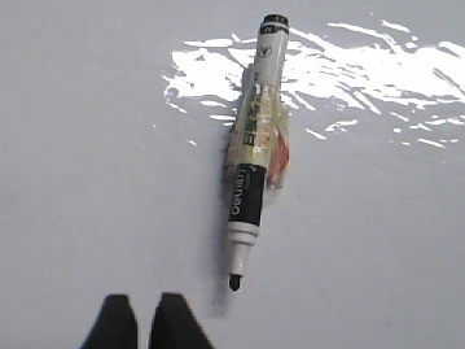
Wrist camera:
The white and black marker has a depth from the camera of 30 centimeters.
